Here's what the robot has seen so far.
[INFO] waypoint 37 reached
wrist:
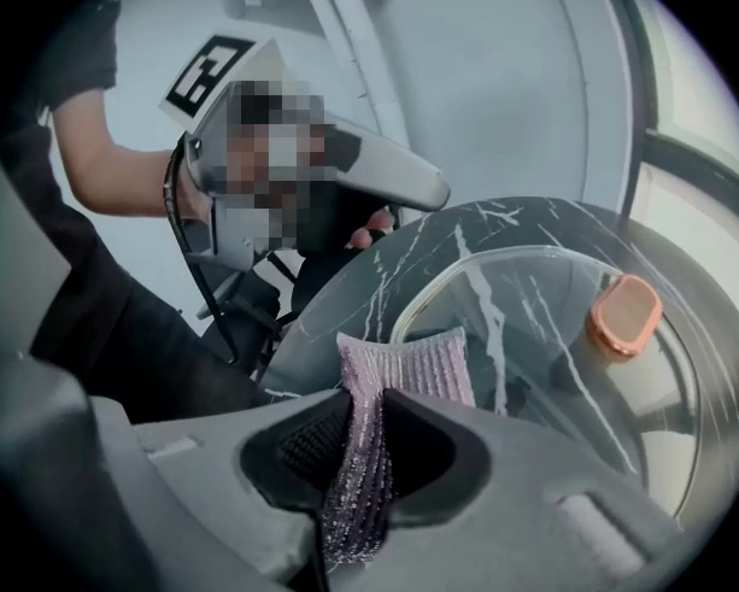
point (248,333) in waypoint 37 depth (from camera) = 24.8 in.
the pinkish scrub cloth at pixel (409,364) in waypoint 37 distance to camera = 4.8 in.
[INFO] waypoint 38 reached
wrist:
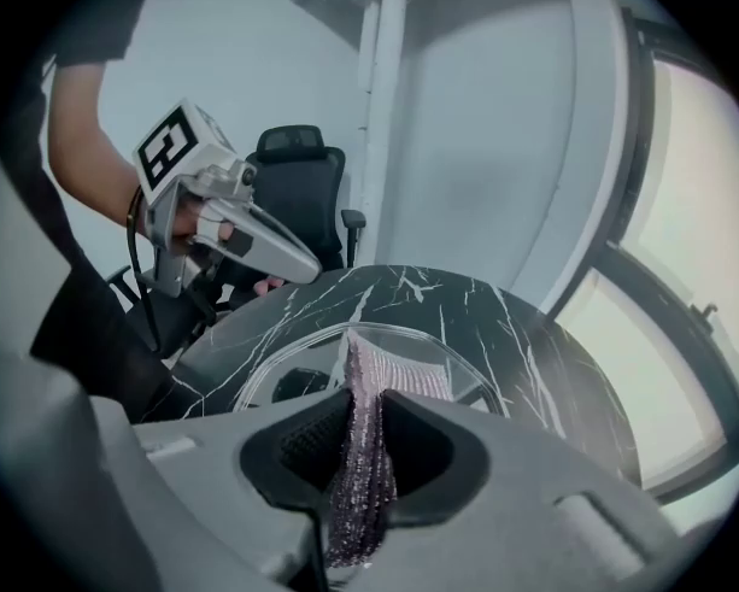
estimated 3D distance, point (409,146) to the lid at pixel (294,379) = 37.3 in.
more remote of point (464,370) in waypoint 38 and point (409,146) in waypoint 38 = Point (409,146) in waypoint 38.
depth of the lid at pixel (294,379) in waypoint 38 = 7.8 in.
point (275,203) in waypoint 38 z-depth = 32.3 in.
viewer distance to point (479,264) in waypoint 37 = 7.8 in.
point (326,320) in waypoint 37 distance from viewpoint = 8.2 in.
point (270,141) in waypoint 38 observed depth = 25.2 in.
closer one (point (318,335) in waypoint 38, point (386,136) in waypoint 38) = Point (318,335) in waypoint 38.
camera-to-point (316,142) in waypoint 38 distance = 27.4 in.
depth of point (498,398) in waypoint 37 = 3.9 in.
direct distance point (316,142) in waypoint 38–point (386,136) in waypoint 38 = 15.3 in.
